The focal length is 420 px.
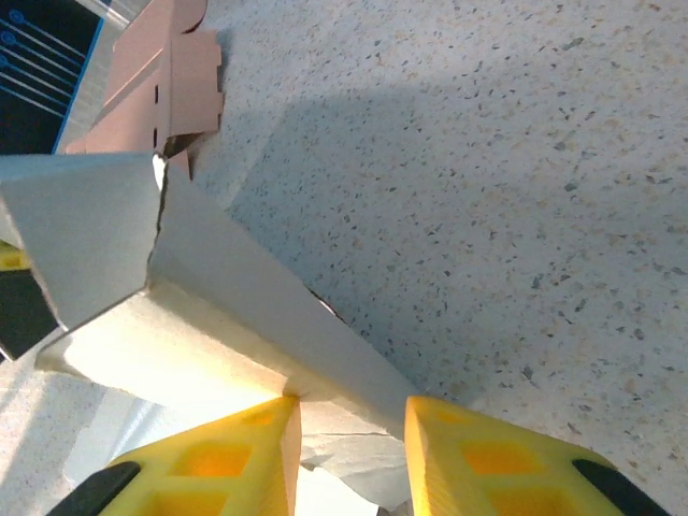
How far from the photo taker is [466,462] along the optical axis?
2.54 inches

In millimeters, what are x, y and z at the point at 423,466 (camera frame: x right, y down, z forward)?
(13, 35, 73)

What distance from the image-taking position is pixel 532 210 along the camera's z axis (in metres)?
0.157

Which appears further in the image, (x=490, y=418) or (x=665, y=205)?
(x=665, y=205)

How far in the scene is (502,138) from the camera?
17.2 cm

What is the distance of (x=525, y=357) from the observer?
144mm

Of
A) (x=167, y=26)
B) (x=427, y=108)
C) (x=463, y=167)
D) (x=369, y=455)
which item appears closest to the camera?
(x=369, y=455)

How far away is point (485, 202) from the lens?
16.9 cm

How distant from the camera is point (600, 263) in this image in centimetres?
13.8

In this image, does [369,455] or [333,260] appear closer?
[369,455]

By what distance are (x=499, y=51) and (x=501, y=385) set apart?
0.467 ft

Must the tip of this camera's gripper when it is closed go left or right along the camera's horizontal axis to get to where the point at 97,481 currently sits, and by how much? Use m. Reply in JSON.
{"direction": "left", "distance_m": 0.037}

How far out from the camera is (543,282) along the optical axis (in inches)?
5.80

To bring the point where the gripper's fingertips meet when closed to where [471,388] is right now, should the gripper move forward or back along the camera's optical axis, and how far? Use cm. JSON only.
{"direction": "forward", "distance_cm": 6.0}

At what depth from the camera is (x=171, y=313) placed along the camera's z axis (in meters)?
0.068

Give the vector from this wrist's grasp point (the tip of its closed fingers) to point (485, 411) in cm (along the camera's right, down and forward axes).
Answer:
(4.8, 1.8, 5.5)

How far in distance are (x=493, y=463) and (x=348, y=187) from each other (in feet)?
0.548

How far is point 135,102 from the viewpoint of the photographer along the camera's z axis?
15.63 inches

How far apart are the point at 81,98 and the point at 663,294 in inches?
29.28

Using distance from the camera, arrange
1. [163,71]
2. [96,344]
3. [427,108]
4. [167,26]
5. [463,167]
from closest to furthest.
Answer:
[96,344]
[463,167]
[427,108]
[163,71]
[167,26]

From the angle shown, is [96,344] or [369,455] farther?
[369,455]

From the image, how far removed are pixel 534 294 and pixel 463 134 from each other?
78mm

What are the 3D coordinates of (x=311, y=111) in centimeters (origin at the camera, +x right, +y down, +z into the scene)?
(-2.1, -9.3, 25.8)

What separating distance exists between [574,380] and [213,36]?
360 millimetres

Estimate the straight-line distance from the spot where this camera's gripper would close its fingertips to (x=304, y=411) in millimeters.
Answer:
11

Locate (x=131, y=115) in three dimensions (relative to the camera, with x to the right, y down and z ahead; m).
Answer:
(-0.204, -0.140, 0.398)

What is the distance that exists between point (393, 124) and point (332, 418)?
0.159 metres
